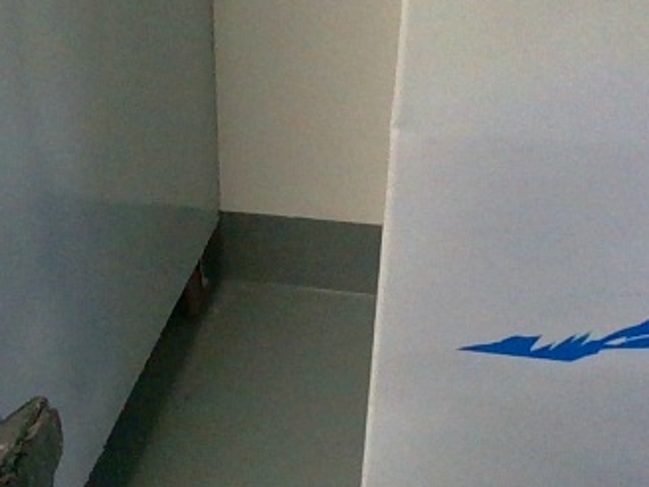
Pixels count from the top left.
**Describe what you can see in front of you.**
A large, smooth grey surface stands on the left and a pale panel with a blue marking is on the right. Between them is a gap showing a grey floor and a cream wall with a darker grey strip along its base. A rough, dark tip, probably part of your gripper, pokes in at the bottom left corner.

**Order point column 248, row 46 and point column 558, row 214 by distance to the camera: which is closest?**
Point column 558, row 214.

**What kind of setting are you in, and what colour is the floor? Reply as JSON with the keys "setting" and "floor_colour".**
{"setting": "indoors", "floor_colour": "grey"}

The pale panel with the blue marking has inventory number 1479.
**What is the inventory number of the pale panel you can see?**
Inventory number 1479

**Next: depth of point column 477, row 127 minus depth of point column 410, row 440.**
About -0.071 m.

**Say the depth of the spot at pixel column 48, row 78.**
About 0.487 m.

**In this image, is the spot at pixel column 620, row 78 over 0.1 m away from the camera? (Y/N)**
Y.

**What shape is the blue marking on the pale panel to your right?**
It is a long, jagged shape that tapers to a sharp point at its left end.

